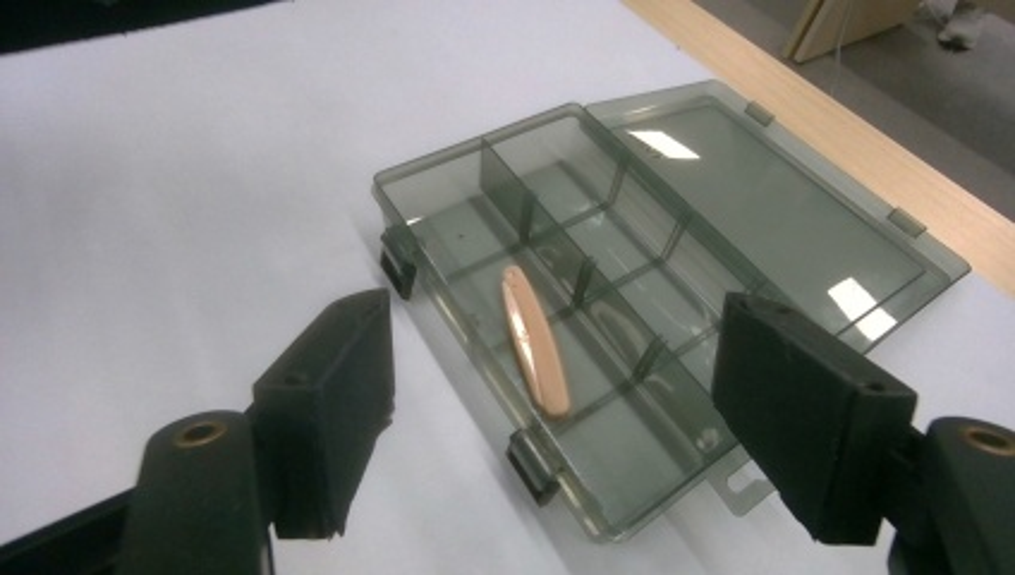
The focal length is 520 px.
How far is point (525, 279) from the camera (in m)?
0.266
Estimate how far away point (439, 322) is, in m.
0.262
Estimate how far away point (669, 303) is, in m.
0.275
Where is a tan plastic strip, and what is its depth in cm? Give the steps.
Position in the image: (527, 317)
Edge pixels: (515, 347), (551, 337)
Size in the image = √((551 - 515)² + (347 - 337)²) = 37 px
True size ≈ 1.8 cm
Depth = focal length × true size / size in the image = 520 × 1.8 / 37 = 25.3 cm
